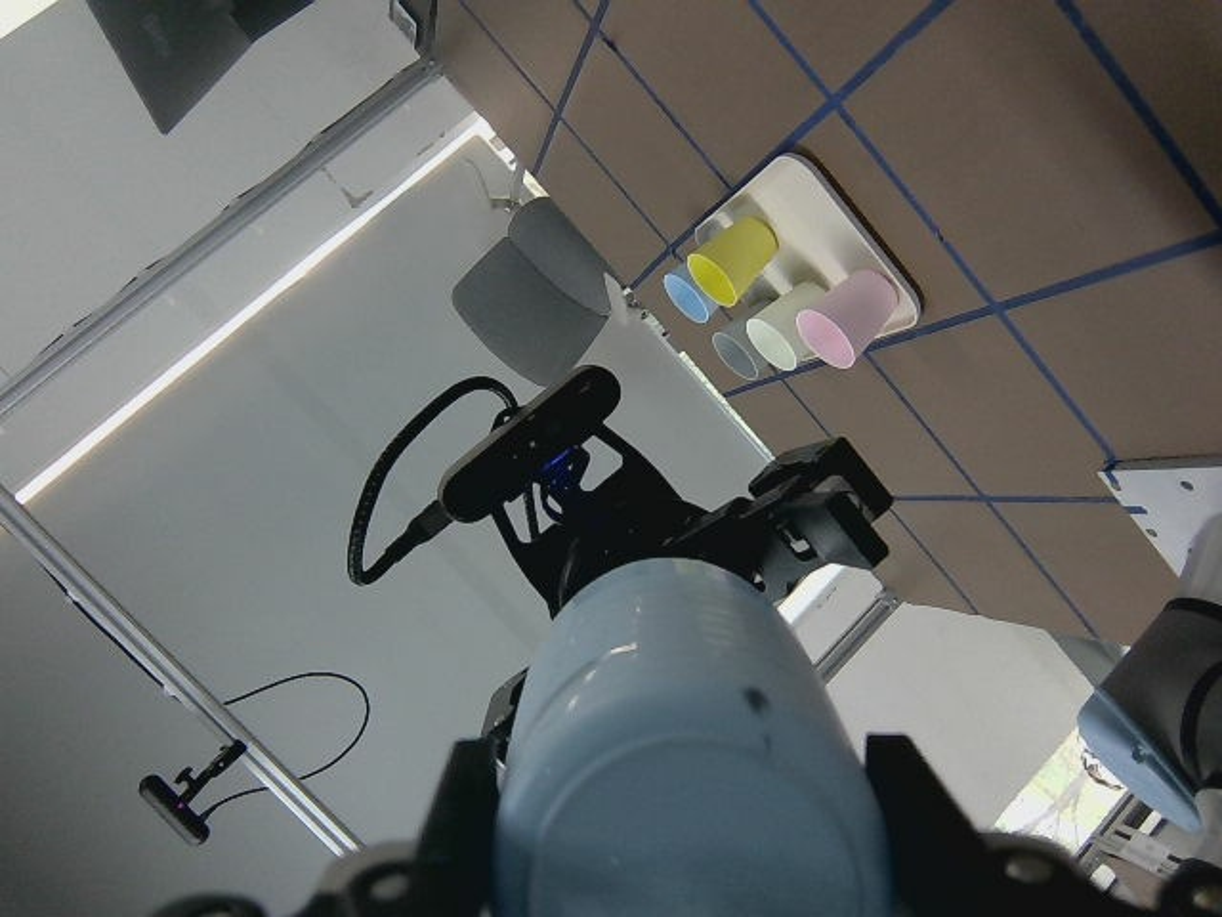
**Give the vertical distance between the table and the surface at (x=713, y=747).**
498 millimetres

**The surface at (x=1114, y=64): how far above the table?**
0 millimetres

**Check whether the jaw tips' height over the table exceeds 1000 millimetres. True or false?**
false

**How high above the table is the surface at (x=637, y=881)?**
520 millimetres

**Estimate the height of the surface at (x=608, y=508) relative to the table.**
450 millimetres

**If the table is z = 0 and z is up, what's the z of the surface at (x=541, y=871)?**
530 millimetres

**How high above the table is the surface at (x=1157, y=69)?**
0 millimetres

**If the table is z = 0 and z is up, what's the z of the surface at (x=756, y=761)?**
495 millimetres

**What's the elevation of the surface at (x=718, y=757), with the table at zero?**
498 millimetres

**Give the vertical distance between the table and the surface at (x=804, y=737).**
486 millimetres

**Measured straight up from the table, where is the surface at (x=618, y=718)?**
505 millimetres

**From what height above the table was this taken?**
506 millimetres

